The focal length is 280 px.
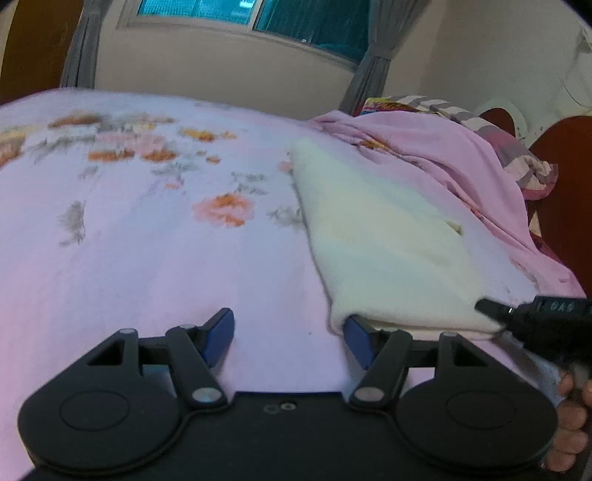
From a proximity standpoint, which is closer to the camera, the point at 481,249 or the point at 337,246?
the point at 337,246

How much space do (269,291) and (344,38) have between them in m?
1.92

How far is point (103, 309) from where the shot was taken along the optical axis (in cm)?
11.3

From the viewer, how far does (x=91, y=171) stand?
0.726ft

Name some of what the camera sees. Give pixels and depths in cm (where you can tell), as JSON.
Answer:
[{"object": "crumpled pink blanket", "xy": [444, 155], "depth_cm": 57.6}, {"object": "floral bedsheet", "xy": [155, 236], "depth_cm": 17.3}, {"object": "window", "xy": [255, 18]}]

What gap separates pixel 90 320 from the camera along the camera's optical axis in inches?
4.11

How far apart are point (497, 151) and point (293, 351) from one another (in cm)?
81.3

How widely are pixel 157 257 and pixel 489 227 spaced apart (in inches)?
27.10

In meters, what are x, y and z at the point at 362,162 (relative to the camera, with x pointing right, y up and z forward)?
(0.165, 0.198, 0.584)

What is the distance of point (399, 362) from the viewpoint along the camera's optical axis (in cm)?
7.5

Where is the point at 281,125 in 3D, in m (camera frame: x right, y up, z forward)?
(-0.024, 0.350, 0.717)

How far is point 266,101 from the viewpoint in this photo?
151.1cm

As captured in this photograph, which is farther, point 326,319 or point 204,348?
point 326,319

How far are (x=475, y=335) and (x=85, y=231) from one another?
0.30 metres

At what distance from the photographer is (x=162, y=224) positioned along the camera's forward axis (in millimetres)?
187

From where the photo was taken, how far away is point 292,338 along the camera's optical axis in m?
0.14

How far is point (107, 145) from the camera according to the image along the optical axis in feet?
0.95

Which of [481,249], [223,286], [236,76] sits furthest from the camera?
[236,76]
